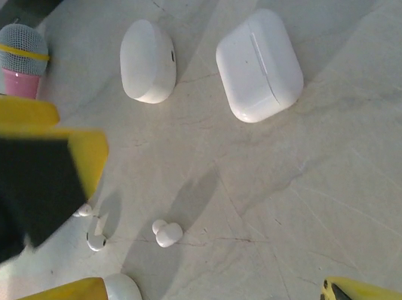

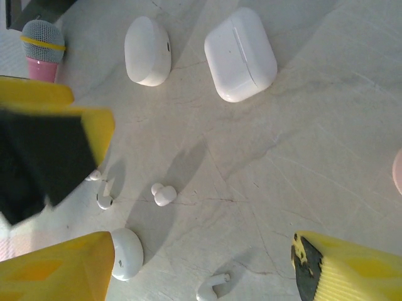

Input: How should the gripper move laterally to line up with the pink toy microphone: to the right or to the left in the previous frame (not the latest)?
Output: left
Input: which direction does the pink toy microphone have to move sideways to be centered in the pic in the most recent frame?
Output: right
